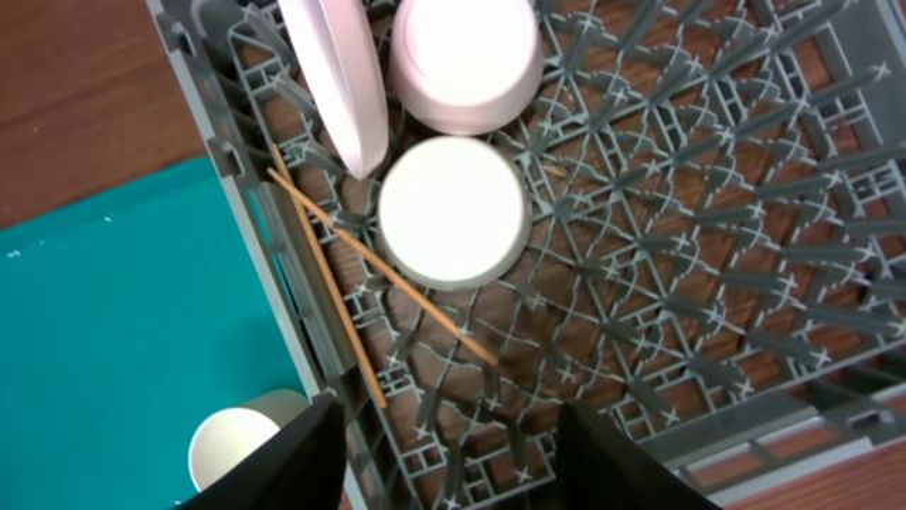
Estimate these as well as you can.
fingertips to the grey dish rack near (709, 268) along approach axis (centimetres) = 26
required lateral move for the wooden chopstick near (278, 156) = left
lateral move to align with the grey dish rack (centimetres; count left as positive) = -21
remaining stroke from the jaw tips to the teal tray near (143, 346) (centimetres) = 27
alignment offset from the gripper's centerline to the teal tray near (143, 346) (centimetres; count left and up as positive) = (28, -18)
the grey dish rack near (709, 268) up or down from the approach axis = down
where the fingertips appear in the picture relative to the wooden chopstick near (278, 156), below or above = below
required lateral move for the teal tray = left
